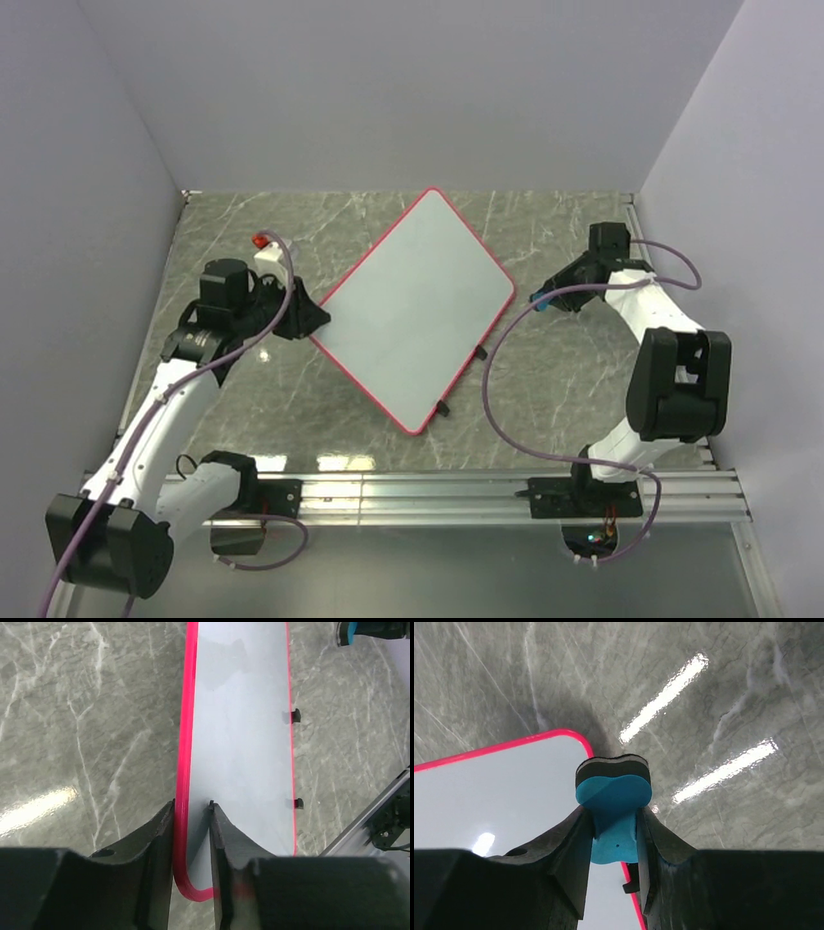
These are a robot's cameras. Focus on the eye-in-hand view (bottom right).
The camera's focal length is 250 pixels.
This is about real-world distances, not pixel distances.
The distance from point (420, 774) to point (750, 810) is 0.277 meters.
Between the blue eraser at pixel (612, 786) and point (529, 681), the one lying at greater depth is point (529, 681).
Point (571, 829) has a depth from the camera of 0.098 meters.
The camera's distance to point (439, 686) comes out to 0.335 meters.
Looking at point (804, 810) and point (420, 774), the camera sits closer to point (804, 810).
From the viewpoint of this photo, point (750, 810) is 0.196 meters away.
